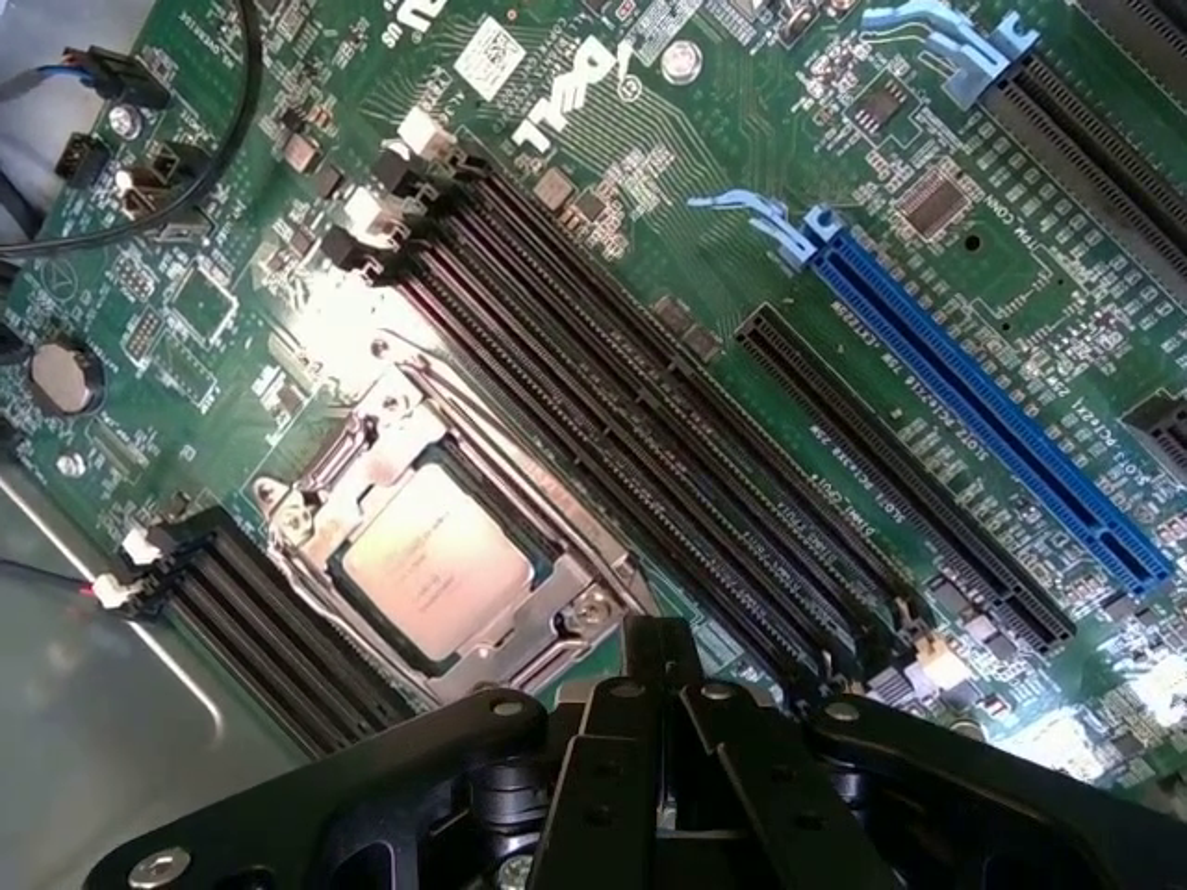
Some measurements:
**Question:** Does the silver cpu stretch wider than 7.6 cm?
**Answer:** No

**Question:** So how far away from us is the silver cpu in this picture?
**Answer:** Approximately 18.0 cm

**Question:** What is the Euclidean distance between the silver cpu at (x=440, y=566) and the green motherboard at (x=612, y=165)?
**Answer:** Approximately 10.1 cm

